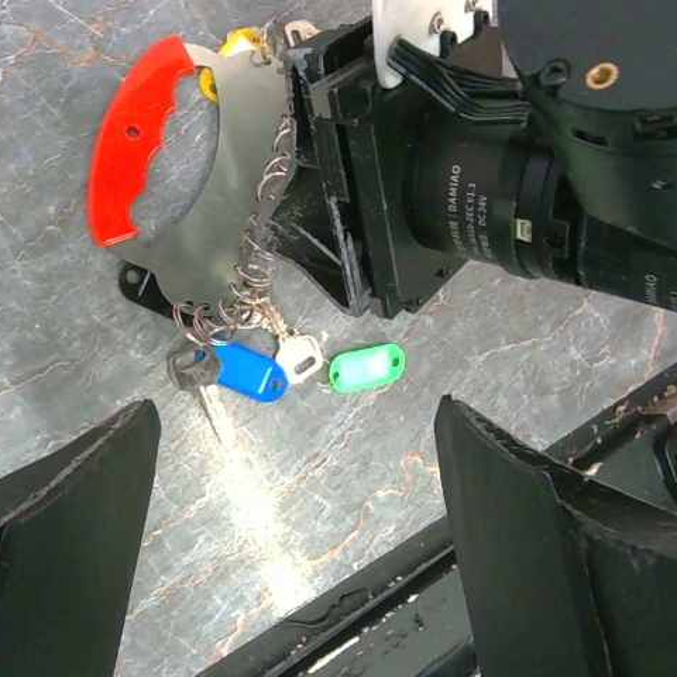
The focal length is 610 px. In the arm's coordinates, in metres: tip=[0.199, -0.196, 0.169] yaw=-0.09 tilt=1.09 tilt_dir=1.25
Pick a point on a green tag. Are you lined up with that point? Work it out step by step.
Green tag: at (363, 370)
Going straight down, the gripper lands at: (164, 428)
Error right in the image ≈ 0.105 m
Error up in the image ≈ 0.032 m
Image right, in the arm's axes = (cos(yaw), sin(yaw)) = (cos(-0.09), sin(-0.09)) = (0.996, -0.090)
Image up, in the arm's axes = (-sin(yaw), cos(yaw)) = (0.090, 0.996)
Move = error right × image right + error up × image up = 0.105 × (0.996, -0.090) + 0.032 × (0.090, 0.996) = (0.107, 0.022) m
Goal = tip + move = (0.199, -0.196) + (0.107, 0.022) = (0.306, -0.174) m
Length of the move = √(0.107² + 0.022²) = 0.109 m
Lined up (within 0.02 m)? 0.109 ≥ 0.02, so no
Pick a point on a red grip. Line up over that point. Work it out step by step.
Red grip: at (143, 102)
Going straight down, the gripper lands at: (164, 428)
Error right in the image ≈ -0.019 m
Error up in the image ≈ 0.159 m
Image right, in the arm's axes = (cos(yaw), sin(yaw)) = (cos(-0.09), sin(-0.09)) = (0.996, -0.090)
Image up, in the arm's axes = (-sin(yaw), cos(yaw)) = (0.090, 0.996)
Move = error right × image right + error up × image up = -0.019 × (0.996, -0.090) + 0.159 × (0.090, 0.996) = (-0.005, 0.160) m
Goal = tip + move = (0.199, -0.196) + (-0.005, 0.160) = (0.194, -0.036) m
Length of the move = √((-0.005)² + 0.160²) = 0.160 m
Lined up before the move (within 0.02 m)? 0.160 ≥ 0.02, so no
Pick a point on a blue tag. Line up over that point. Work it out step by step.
Blue tag: at (251, 374)
Going straight down, the gripper lands at: (164, 428)
Error right in the image ≈ 0.041 m
Error up in the image ≈ 0.027 m
Image right, in the arm's axes = (cos(yaw), sin(yaw)) = (cos(-0.09), sin(-0.09)) = (0.996, -0.090)
Image up, in the arm's axes = (-sin(yaw), cos(yaw)) = (0.090, 0.996)
Move = error right × image right + error up × image up = 0.041 × (0.996, -0.090) + 0.027 × (0.090, 0.996) = (0.043, 0.023) m
Goal = tip + move = (0.199, -0.196) + (0.043, 0.023) = (0.242, -0.173) m
Length of the move = √(0.043² + 0.023²) = 0.049 m
Lined up before the move (within 0.02 m)? 0.049 ≥ 0.02, so no
